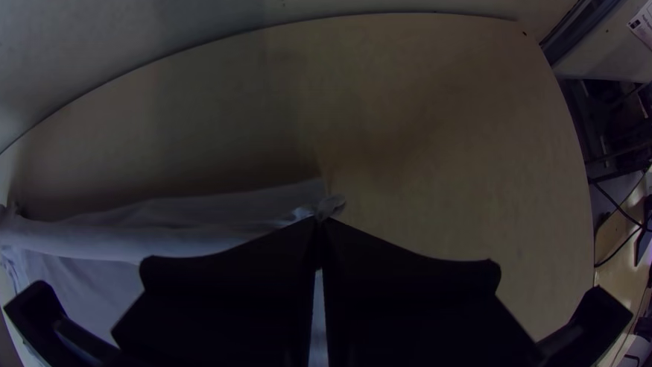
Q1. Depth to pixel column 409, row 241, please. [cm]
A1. 17.2 cm

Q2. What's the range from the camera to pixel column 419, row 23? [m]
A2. 0.198 m

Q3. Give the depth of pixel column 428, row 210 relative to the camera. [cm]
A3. 17.5 cm

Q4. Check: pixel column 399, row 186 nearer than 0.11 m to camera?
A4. no

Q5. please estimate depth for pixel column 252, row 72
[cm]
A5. 19.0 cm

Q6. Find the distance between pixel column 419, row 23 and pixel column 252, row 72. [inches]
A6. 6.4 in

